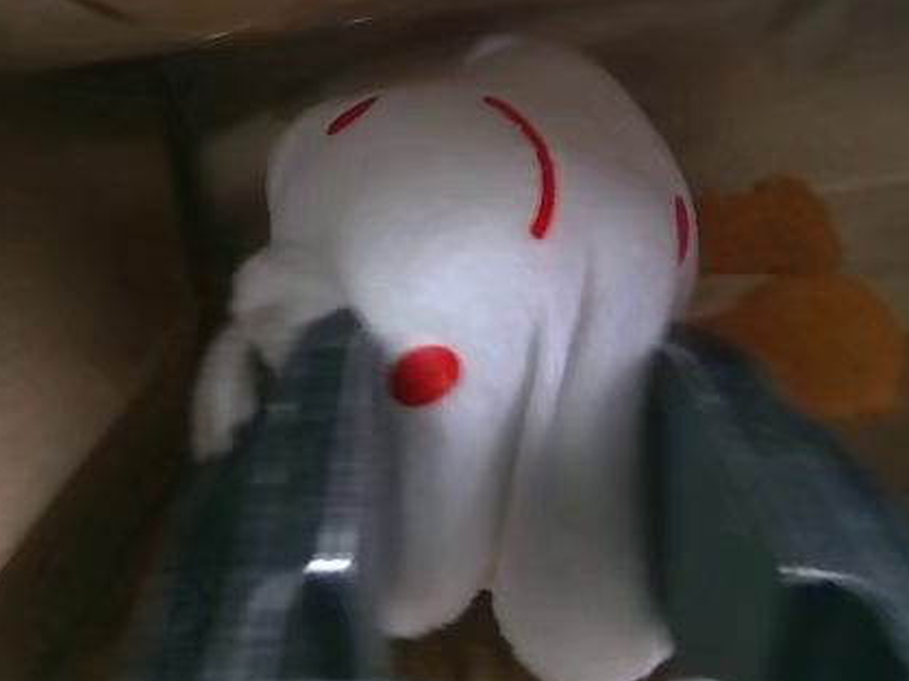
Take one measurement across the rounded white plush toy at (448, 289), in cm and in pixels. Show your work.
True size ≈ 6.5 cm
Edges: (425, 633), (465, 54)
Size in pixels = √((465 - 425)² + (633 - 54)²) = 580 px
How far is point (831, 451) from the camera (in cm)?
6.8
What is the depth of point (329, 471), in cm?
6.5
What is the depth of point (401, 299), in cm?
8.4
